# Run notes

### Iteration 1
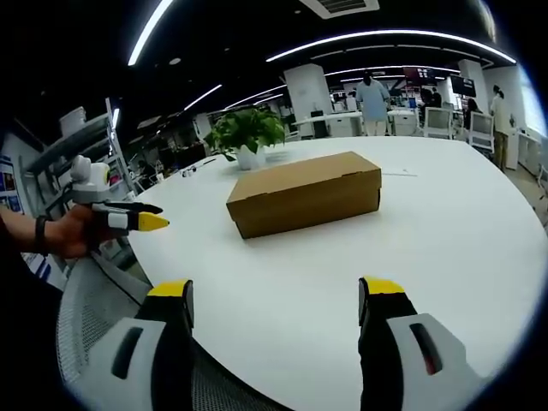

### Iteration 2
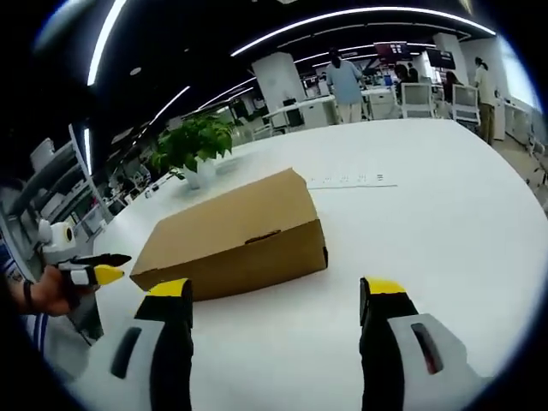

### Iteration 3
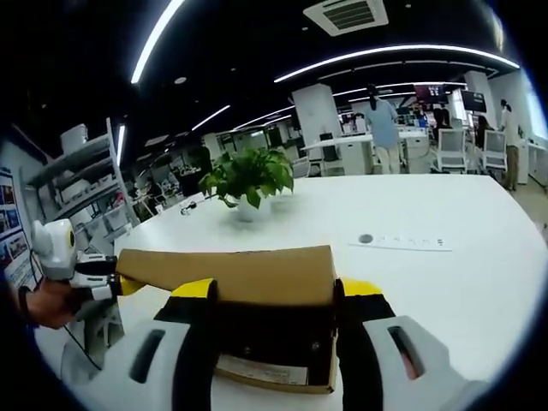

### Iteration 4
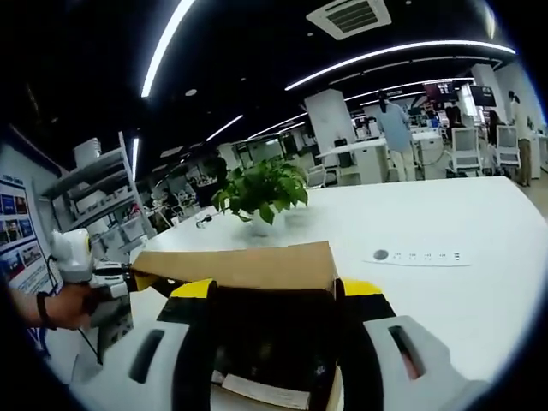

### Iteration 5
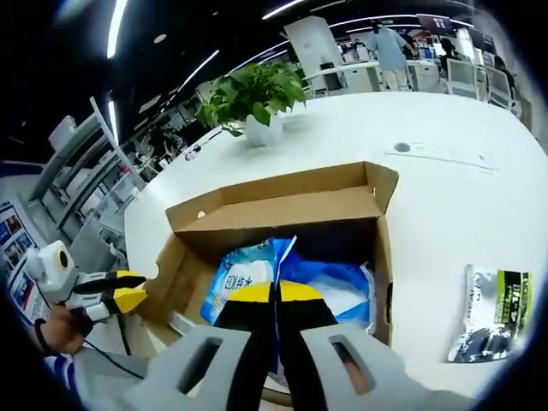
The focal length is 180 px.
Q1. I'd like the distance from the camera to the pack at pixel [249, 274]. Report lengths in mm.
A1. 147 mm

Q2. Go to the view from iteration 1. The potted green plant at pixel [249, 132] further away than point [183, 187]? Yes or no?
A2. no

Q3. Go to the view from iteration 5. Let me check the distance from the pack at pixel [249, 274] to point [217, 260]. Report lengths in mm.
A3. 148 mm

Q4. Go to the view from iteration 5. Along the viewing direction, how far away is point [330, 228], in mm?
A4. 159 mm

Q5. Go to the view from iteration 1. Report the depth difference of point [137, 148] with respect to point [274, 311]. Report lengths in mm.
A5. 4093 mm

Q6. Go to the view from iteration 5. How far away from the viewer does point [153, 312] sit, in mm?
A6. 186 mm

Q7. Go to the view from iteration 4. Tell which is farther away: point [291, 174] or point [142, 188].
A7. point [142, 188]

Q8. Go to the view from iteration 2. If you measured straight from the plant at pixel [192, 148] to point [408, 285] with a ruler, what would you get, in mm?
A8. 711 mm

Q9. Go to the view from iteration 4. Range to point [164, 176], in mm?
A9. 5025 mm

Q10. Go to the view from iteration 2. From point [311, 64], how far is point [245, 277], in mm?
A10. 5991 mm

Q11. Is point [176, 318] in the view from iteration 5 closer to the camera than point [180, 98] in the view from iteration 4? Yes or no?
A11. yes

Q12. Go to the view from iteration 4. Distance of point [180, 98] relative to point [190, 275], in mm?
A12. 3722 mm

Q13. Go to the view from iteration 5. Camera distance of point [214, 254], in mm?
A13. 262 mm

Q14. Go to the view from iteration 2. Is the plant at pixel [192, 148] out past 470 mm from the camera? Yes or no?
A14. yes

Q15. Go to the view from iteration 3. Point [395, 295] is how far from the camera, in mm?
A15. 245 mm

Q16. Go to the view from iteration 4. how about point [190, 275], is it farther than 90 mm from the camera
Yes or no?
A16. yes

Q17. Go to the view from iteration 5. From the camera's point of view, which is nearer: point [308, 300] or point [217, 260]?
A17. point [308, 300]

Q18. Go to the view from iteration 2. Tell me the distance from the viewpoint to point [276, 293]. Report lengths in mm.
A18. 221 mm

